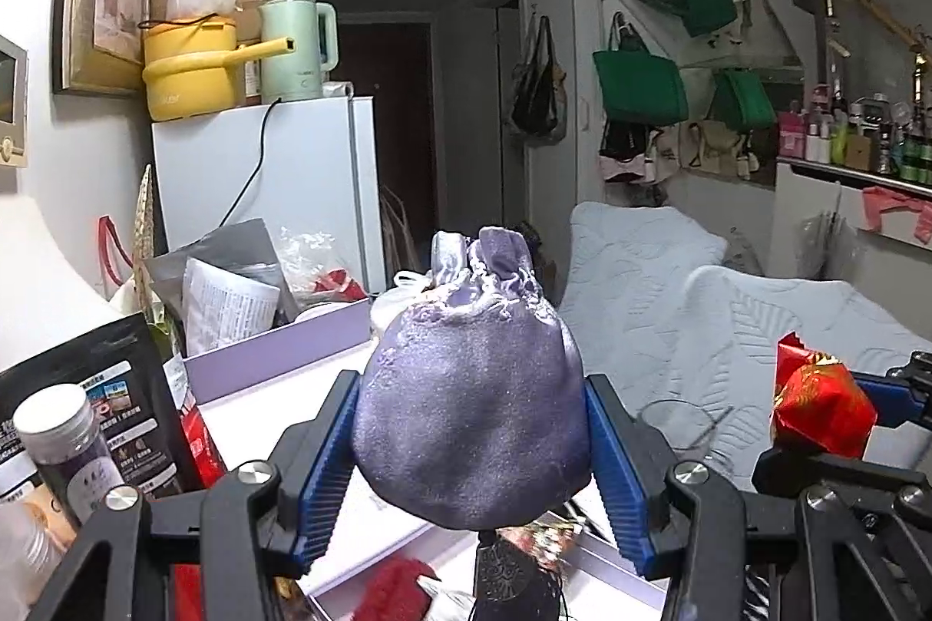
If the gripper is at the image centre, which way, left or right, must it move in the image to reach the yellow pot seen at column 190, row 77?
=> left
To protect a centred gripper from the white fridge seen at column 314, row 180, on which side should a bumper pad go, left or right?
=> left
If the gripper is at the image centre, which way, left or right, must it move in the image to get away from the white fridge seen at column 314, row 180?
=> right
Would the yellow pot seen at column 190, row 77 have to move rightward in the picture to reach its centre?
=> yes
